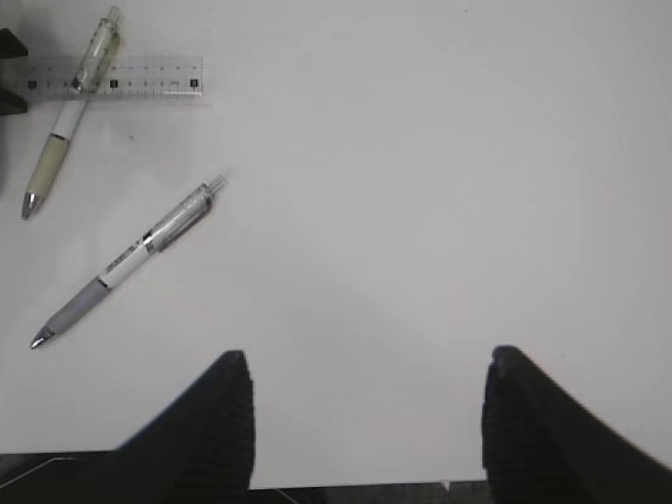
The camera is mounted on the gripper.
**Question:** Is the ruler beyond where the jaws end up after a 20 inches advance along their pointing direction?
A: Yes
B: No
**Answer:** B

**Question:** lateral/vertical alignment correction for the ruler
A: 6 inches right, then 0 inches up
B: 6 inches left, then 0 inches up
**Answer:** B

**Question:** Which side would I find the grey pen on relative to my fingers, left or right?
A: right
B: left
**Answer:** B

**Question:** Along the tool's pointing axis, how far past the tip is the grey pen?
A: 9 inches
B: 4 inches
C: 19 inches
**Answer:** A

